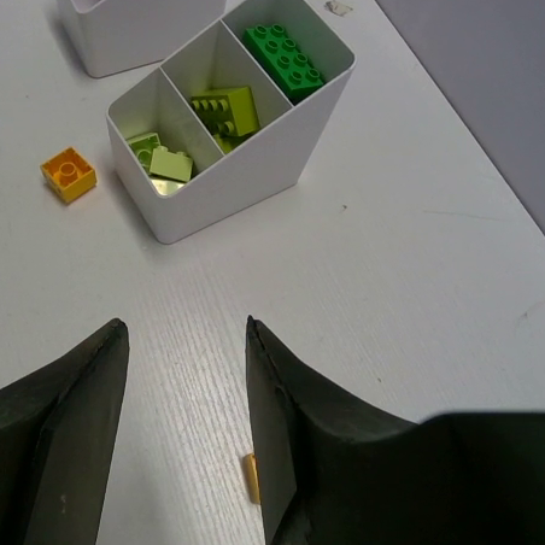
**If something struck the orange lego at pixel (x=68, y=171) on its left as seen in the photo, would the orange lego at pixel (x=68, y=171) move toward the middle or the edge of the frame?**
The middle

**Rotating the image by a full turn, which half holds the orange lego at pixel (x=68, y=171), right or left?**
Left

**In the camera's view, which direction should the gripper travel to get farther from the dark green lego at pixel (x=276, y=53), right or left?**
Left

